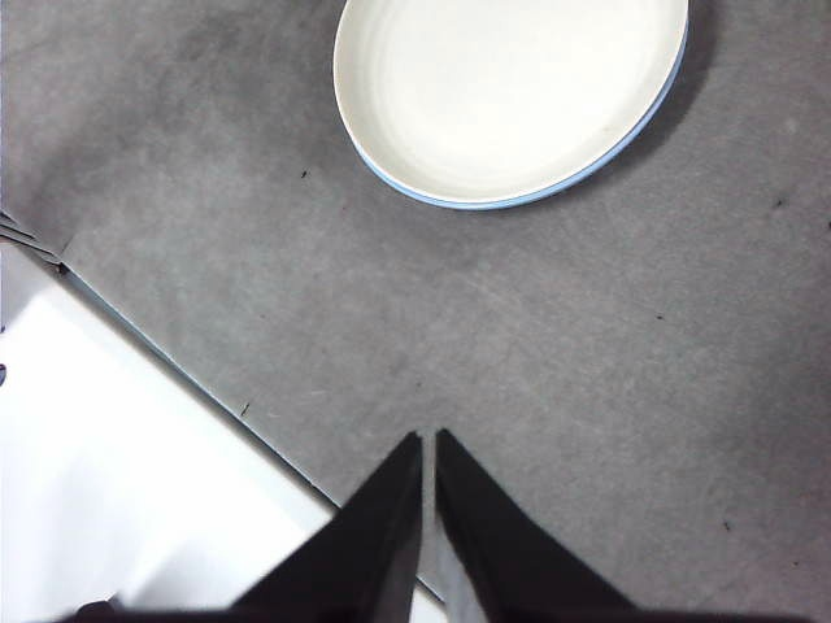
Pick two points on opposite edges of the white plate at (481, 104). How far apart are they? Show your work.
True size ≈ 18.9 cm
Edge pixels: (338, 104), (658, 104)
Size in the image = 658 − 338 = 320 px
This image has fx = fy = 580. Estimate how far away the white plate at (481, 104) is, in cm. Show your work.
Distance from the camera = focal length × true size / size in the image = 580 × 18.9 / 320 = 34.3 cm
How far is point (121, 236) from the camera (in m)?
0.44
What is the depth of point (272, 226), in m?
0.39
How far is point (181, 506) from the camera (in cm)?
35.9
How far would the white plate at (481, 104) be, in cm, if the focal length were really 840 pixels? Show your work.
Distance from the camera = focal length × true size / size in the image = 840 × 18.9 / 320 = 49.6 cm
